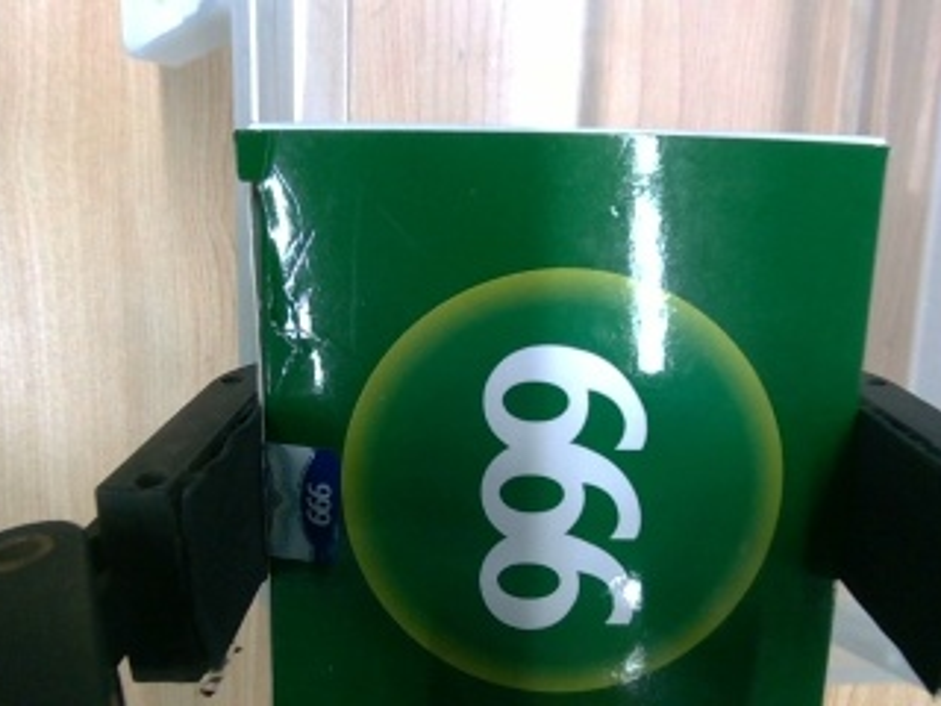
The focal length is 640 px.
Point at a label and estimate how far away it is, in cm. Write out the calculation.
Location: (560, 475)
Edges: (345, 479), (780, 479)
Size in pixels = 780 - 345 = 435 px
Physical size ~ 5.4 cm
Distance from the camera = focal length * physical size / size in pixels = 640 * 5.4 / 435 = 7.9 cm
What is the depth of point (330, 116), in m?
0.20
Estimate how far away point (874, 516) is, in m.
0.08
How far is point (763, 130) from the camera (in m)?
0.21
